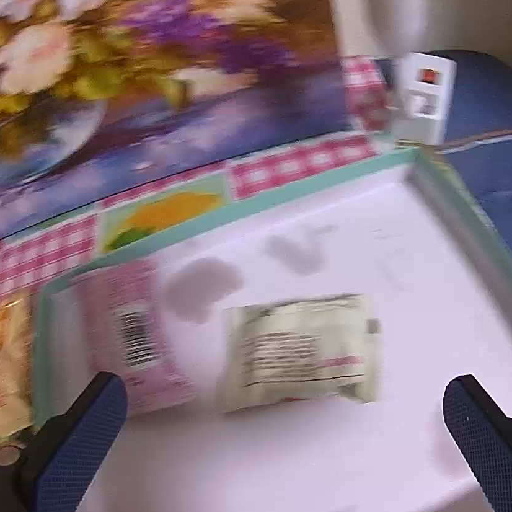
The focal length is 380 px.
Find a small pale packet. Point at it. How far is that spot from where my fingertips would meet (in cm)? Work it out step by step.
Where the fingertips would meet: at (284, 367), depth ≈ 12.9 cm
Small pale packet: at (300, 348), depth ≈ 19.5 cm
Ahead = object depth − fingertip depth = 19.5 − 12.9 = 6.6 cm
Right of the fingertips ≈ 0.9 cm
Down from the fingertips ≈ 0.8 cm
Distance = √(ahead² + right² + down²) = √(6.6² + 0.9² + 0.8²) = 6.7 cm
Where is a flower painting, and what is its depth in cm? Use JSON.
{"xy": [90, 12], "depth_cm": 21.4}
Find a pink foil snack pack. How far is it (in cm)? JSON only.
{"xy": [128, 345], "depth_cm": 19.1}
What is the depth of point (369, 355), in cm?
18.7
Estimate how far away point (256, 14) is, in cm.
24.3
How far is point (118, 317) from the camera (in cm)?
20.1
